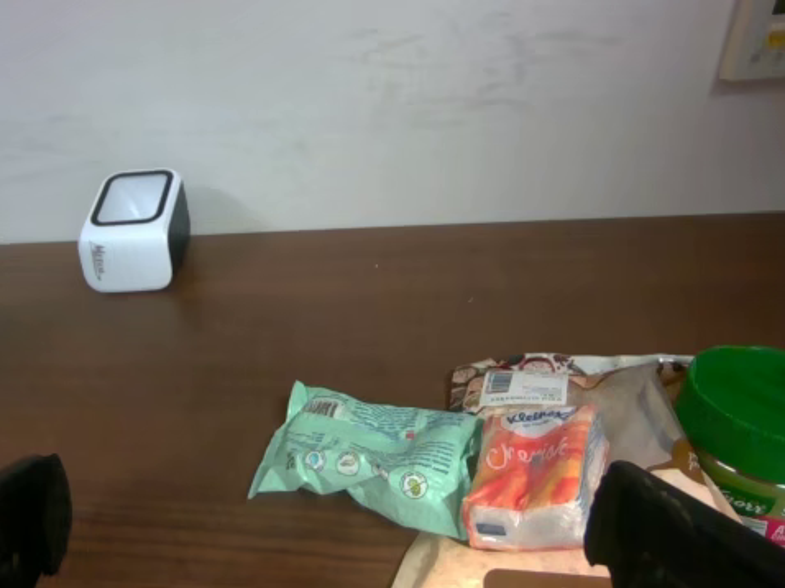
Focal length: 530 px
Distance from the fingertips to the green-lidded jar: 222 mm.
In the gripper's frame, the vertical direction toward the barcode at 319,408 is down.
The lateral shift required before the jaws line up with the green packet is 32 mm to the right.
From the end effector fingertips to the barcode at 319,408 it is 214 mm.
